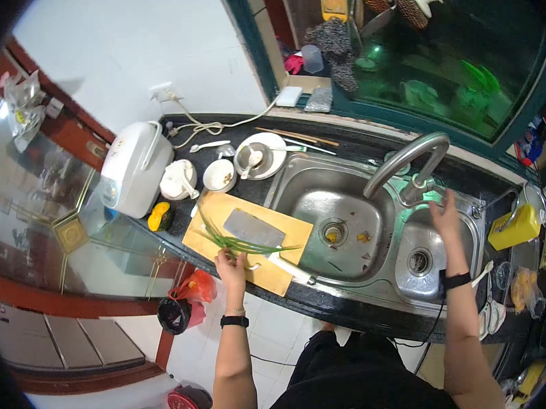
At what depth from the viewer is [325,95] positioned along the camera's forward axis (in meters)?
0.555

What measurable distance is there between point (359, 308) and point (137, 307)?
1.497 m

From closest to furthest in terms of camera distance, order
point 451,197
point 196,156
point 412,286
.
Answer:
point 451,197 → point 412,286 → point 196,156

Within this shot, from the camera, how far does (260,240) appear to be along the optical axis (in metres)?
0.566

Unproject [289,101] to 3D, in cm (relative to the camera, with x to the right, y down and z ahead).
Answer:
(4.8, -31.9, 59.3)

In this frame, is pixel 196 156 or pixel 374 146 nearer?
pixel 374 146

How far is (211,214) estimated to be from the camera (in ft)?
2.081

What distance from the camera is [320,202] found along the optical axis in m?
0.755

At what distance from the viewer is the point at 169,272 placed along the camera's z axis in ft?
3.905

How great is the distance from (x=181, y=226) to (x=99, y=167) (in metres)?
0.474

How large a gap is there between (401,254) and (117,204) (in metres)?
0.993

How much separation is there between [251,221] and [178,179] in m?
0.282

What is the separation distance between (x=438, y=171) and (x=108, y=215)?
1493mm

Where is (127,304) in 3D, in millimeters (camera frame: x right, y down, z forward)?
(-1088, 740, 1151)

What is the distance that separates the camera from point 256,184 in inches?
25.74

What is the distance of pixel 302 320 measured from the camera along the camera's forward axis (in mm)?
1141

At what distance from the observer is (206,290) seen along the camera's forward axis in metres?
1.196

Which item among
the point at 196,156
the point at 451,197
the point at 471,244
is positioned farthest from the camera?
the point at 196,156

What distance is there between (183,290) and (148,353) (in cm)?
80.3

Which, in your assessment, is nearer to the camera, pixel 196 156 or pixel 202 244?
pixel 202 244

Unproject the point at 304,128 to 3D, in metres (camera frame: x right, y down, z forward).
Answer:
(0.100, -0.244, 0.638)

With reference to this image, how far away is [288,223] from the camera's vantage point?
570 mm

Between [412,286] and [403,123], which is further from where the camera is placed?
[412,286]
